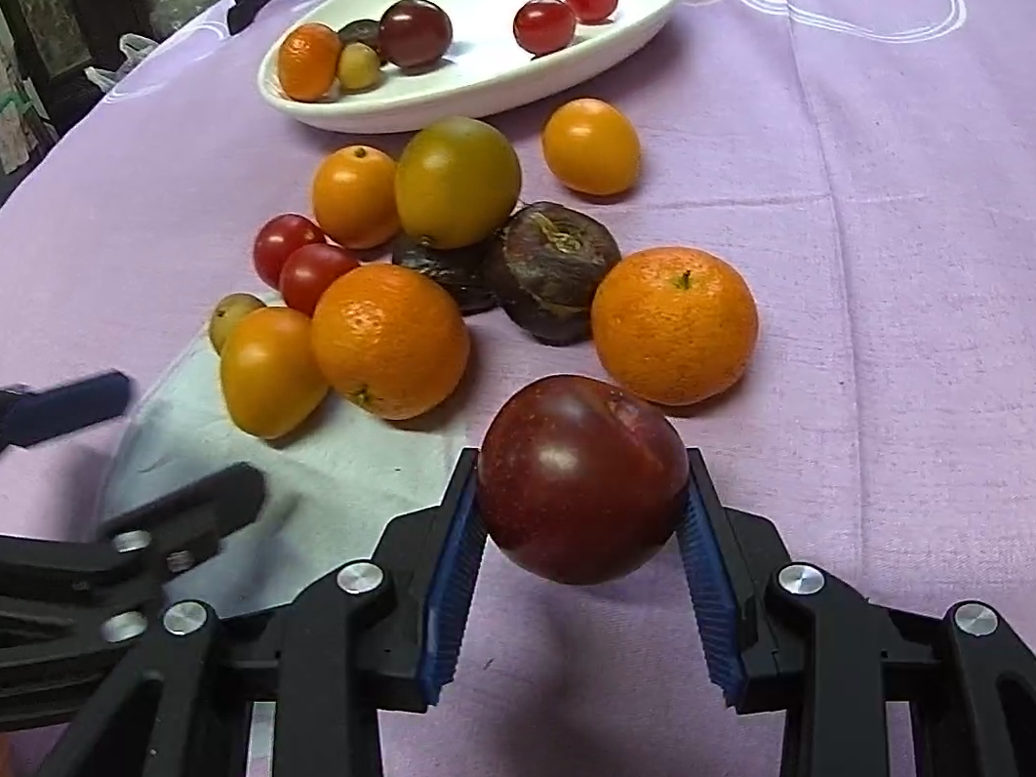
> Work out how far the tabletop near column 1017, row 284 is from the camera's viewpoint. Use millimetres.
Depth: 162 mm.
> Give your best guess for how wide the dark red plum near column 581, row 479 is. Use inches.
1.5 in
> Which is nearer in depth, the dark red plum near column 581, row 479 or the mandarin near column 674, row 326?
The nearer one is the dark red plum.
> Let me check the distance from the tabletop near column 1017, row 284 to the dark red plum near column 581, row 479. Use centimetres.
About 16.4 cm apart.
